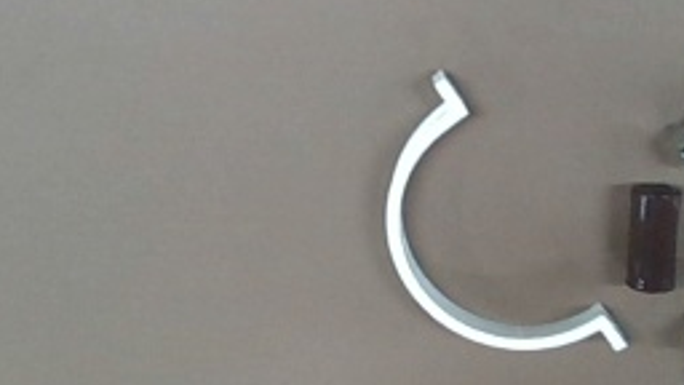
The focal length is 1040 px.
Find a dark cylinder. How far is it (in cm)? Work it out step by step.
Position in the image: (653, 228)
Opposite edges: (651, 292), (655, 186)
Span in the image = sqrt((655 - 651)**2 + (292 - 186)**2) = 106 px
Real span ~ 6.4 cm
Distance from the camera = focal length * real span / span in the image = 1040 * 6.4 / 106 = 62.8 cm
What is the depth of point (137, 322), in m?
0.67
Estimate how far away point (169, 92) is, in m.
0.63
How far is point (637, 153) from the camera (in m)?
0.62
